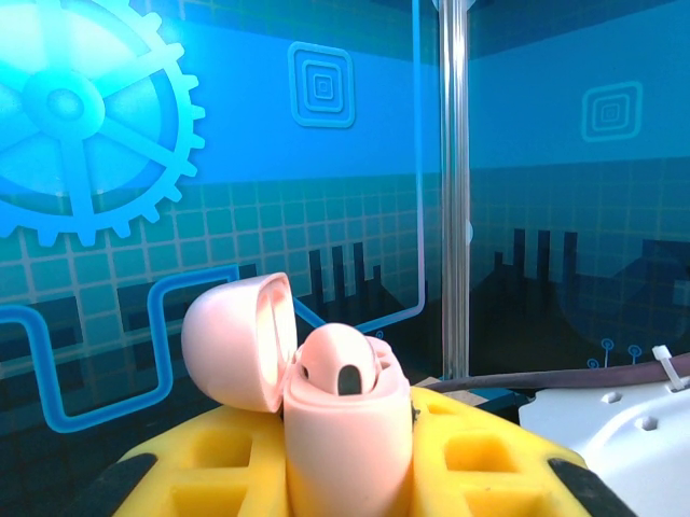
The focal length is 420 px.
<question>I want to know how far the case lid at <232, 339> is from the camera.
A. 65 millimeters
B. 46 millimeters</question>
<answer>A. 65 millimeters</answer>
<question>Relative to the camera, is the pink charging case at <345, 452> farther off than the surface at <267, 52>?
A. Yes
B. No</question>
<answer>B. No</answer>
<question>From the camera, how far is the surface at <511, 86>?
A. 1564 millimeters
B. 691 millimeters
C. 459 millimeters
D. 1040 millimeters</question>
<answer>B. 691 millimeters</answer>
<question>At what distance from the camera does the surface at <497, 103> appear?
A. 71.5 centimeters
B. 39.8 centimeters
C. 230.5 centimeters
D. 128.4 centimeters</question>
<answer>A. 71.5 centimeters</answer>
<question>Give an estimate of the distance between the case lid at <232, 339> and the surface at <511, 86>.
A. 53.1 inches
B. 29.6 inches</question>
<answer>B. 29.6 inches</answer>
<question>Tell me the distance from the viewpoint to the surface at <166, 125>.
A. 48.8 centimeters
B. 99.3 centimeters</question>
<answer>A. 48.8 centimeters</answer>
